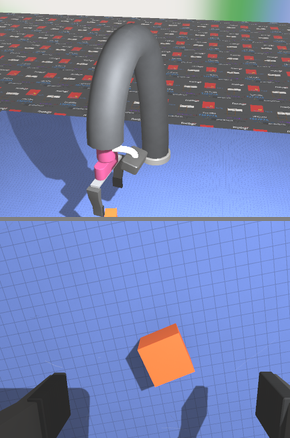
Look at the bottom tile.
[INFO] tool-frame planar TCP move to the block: Right by 2 millimeters, up by 8 millimeters.
